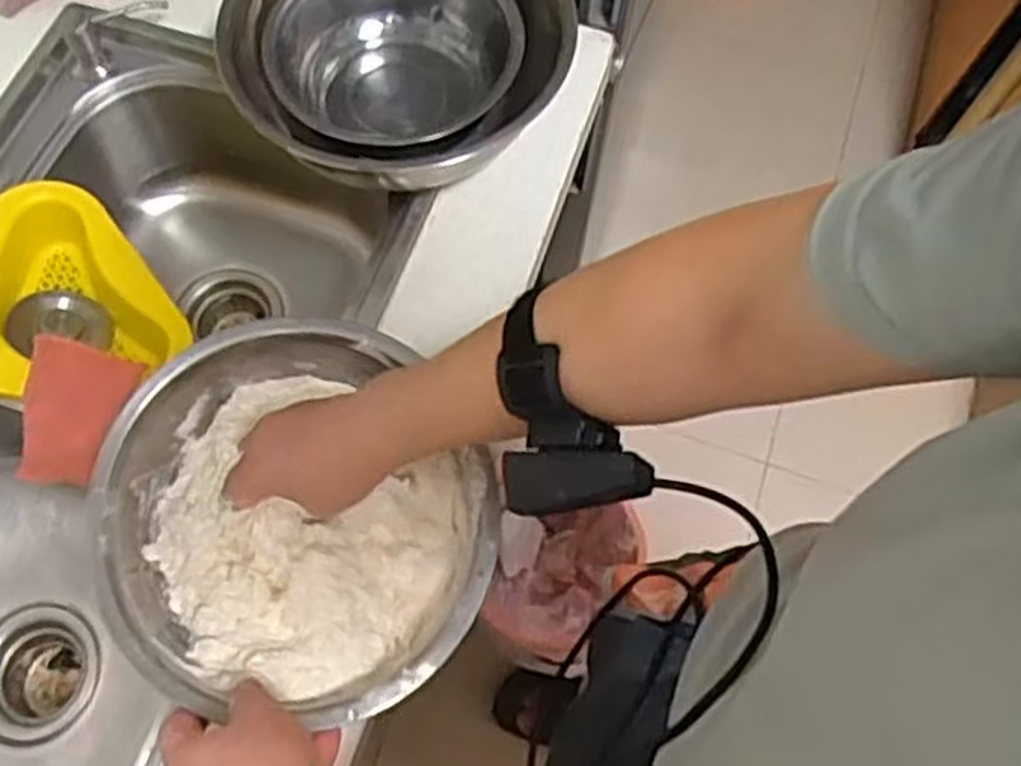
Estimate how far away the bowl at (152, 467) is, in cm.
59.1
